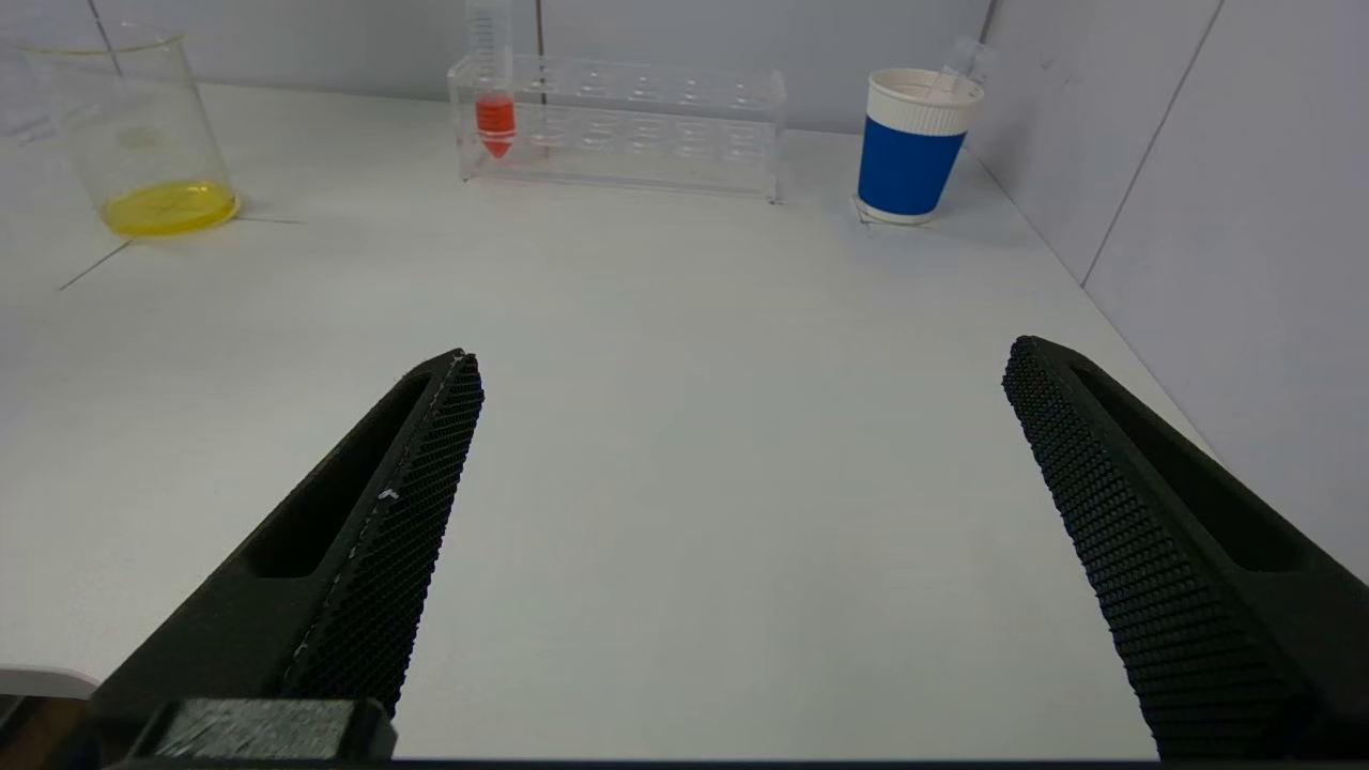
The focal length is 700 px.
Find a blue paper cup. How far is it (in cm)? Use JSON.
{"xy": [914, 124], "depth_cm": 45.6}
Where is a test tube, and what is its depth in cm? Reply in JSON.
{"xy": [496, 60], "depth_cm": 53.1}
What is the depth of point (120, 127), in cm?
38.1
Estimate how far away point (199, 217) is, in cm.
42.8
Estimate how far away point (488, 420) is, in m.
0.315
